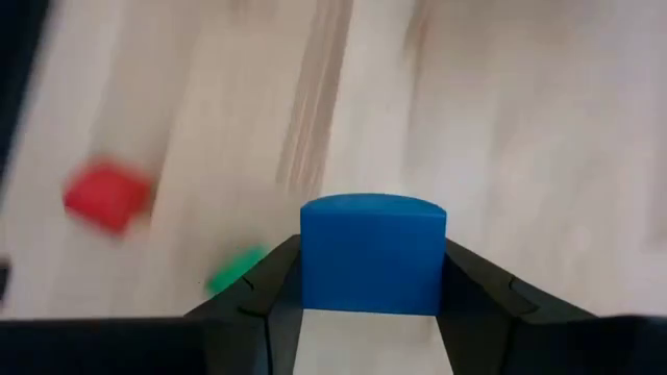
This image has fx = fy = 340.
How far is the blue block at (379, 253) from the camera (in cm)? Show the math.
Real size ≈ 3.7 cm
Edge pixels: (301, 250), (444, 256)
Size in pixels = √((444 - 301)² + (256 - 250)²) = 143 px
Depth = focal length × real size / size in pixels = 340 × 3.7 / 143 = 8.8 cm
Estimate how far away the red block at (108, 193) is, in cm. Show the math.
Real size ≈ 3.3 cm
Edge pixels: (93, 222), (123, 166)
Size in pixels = √((123 - 93)² + (222 - 166)²) = 64 px
Depth = focal length × real size / size in pixels = 340 × 3.3 / 64 = 17.5 cm
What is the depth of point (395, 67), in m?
0.19
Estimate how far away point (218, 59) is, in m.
0.20
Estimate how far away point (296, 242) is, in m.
0.10
